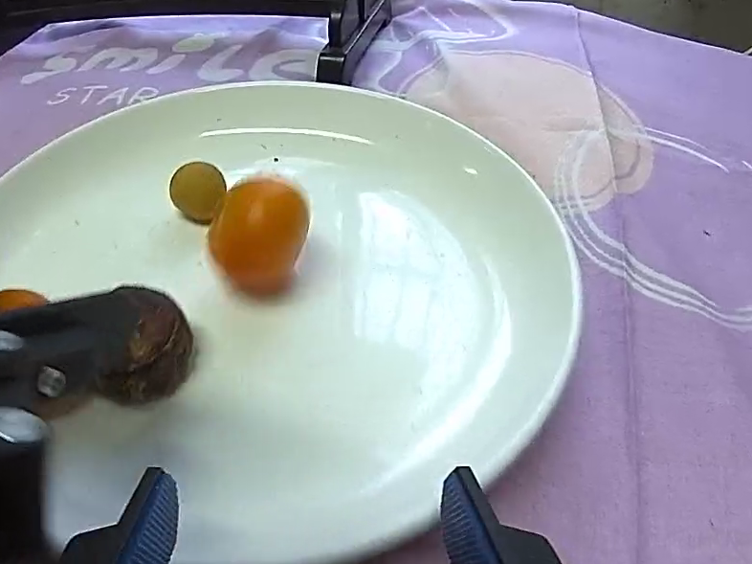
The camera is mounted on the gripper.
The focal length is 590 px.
Set the gripper width for the tomato seen at (257, 234): how wide is it? Use mm. Format: JSON
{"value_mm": 34}
Compare the tomato seen at (257, 234) with the dark wooden stand seen at (12, 4): which one is closer to the camera? Format: JSON
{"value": "tomato"}
